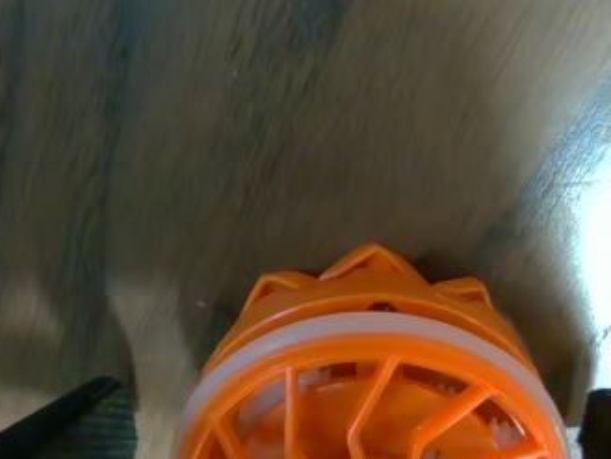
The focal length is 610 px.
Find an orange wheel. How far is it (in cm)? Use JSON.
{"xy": [372, 435], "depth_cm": 7.3}
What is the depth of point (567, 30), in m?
0.077
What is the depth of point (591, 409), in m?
0.092
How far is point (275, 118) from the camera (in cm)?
8.1
